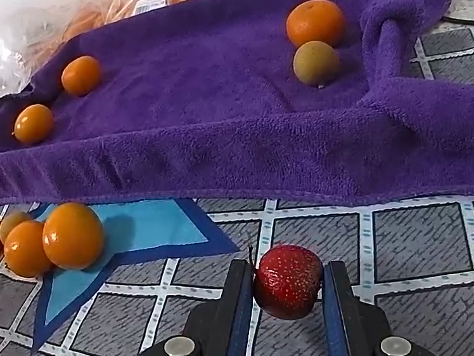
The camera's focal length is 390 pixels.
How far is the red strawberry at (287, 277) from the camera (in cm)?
12.0
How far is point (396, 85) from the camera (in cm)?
15.3
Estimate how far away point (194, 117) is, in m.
0.239
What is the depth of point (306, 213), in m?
0.170
